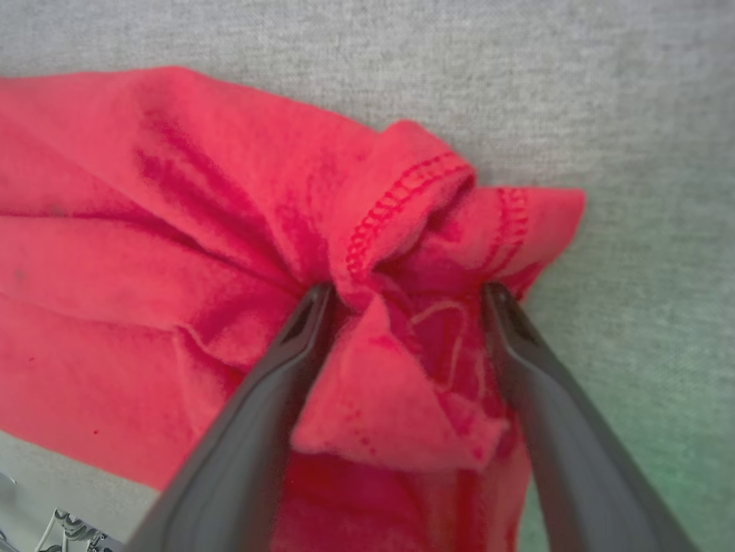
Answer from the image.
Between point x=67, y=34 and point x=563, y=311, which is at greater depth? Between point x=563, y=311 and point x=67, y=34, the one that lies farther from the camera is point x=67, y=34.
Compared to point x=559, y=459, how much farther from the lens is point x=178, y=197 (cm)? In this image, point x=178, y=197 is behind point x=559, y=459 by roughly 4.3 cm.
Could you estimate how far point x=4, y=42 is from the camera (cm)? Looking through the camera, point x=4, y=42 is about 15.7 cm away.
Depth estimate for point x=551, y=72, please. [cm] Point x=551, y=72 sits 7.7 cm from the camera.
